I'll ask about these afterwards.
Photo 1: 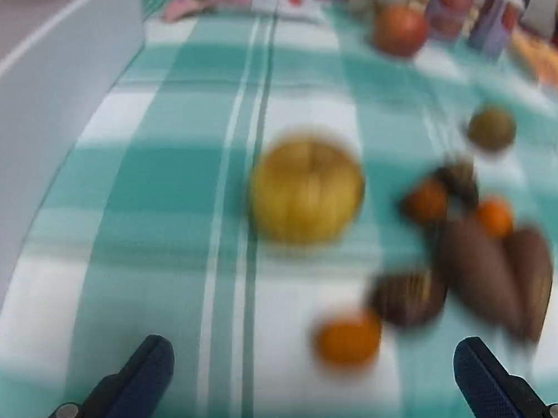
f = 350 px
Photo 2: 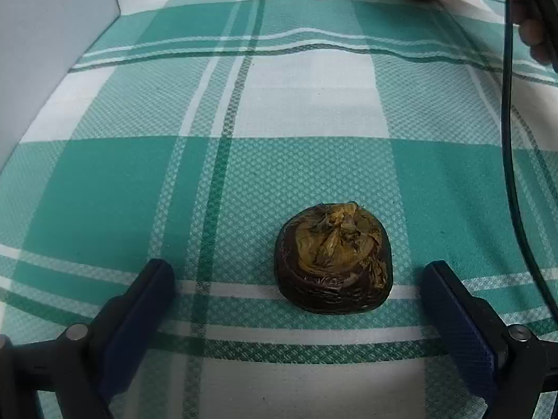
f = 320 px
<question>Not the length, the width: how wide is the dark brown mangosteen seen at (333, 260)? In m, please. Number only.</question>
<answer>0.038</answer>
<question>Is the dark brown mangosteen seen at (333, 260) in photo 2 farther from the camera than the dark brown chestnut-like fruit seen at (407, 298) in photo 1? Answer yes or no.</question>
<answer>No.</answer>
